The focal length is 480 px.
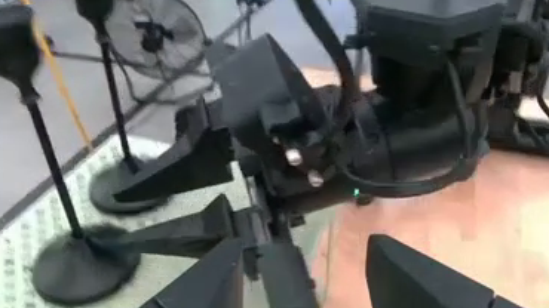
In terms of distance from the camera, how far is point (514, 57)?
258mm

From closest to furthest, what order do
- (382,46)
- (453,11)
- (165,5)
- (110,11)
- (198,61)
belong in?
(453,11) → (382,46) → (110,11) → (165,5) → (198,61)

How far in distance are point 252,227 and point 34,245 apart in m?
0.18

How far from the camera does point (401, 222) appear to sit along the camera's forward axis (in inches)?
21.50

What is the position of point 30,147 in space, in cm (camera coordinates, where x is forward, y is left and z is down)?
(220.2, 114.5, -3.1)

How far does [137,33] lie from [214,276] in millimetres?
2567

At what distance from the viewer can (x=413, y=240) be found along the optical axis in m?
0.52

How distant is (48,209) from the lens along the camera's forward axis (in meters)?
0.36

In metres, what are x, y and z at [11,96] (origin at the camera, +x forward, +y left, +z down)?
(2.629, 1.475, -0.319)

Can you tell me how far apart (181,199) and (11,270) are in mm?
125

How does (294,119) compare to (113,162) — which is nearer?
(294,119)

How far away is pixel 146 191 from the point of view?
11.38 inches

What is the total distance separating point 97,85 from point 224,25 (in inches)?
41.02

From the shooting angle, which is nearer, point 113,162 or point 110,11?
point 110,11

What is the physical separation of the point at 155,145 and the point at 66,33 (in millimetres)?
3337

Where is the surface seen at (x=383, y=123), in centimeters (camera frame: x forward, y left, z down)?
(24.6, -5.5, -1.5)

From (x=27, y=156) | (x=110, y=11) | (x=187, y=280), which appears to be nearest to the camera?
(x=187, y=280)

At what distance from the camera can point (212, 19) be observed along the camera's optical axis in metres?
3.46

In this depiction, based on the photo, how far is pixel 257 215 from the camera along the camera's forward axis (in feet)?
0.79

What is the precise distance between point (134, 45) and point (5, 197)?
1.04m

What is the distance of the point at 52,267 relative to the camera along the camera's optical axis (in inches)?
11.72

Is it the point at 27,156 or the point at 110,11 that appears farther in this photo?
the point at 27,156

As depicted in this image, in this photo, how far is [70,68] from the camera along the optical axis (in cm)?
296.4
